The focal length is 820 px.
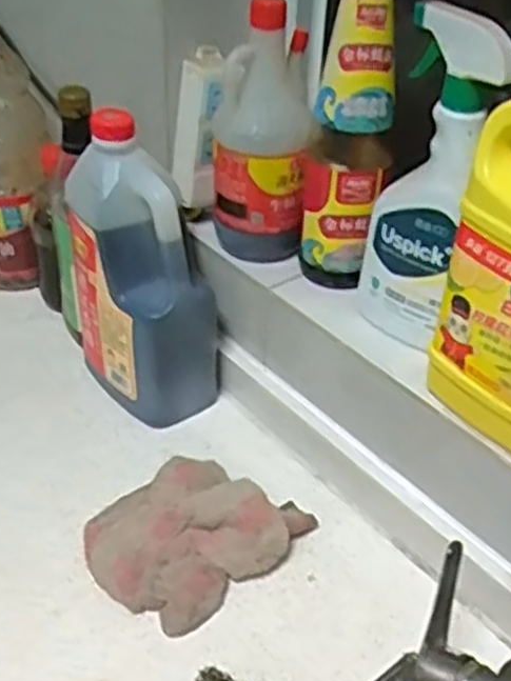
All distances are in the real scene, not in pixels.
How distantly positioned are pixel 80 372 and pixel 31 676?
0.337 m

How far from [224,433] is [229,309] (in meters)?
0.125

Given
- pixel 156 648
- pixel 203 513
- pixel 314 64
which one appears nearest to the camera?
pixel 156 648

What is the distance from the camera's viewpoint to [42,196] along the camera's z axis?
0.874 m

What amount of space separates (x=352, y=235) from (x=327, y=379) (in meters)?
0.136

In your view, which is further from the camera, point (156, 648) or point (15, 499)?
point (15, 499)

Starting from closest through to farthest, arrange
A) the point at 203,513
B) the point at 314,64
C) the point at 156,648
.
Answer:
the point at 156,648
the point at 203,513
the point at 314,64

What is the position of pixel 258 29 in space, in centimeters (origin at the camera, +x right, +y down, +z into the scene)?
(0.3, -24.5, 65.4)

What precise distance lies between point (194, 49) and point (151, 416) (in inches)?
13.04

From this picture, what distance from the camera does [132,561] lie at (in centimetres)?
62.0

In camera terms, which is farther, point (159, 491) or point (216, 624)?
point (159, 491)

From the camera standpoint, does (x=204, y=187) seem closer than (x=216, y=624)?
No

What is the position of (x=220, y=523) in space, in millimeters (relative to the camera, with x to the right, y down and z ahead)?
(-28, 146, 647)

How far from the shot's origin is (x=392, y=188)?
24.77 inches

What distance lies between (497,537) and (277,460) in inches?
7.96

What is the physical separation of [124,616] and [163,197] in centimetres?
33.3

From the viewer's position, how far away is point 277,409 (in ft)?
2.577

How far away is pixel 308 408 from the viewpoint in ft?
2.404

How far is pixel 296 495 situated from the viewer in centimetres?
70.1

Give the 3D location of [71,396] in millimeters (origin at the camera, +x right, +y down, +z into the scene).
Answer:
(-183, 56, 820)

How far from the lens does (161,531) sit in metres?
0.644

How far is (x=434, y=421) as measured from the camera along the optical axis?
671 millimetres

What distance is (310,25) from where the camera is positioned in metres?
0.737
